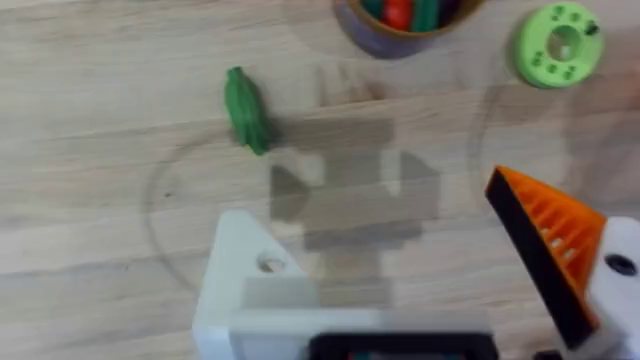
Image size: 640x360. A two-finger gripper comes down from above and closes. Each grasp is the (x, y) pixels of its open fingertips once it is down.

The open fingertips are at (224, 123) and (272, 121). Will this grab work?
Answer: Yes

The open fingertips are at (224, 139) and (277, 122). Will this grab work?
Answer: Yes

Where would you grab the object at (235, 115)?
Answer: [[222, 119], [268, 105]]

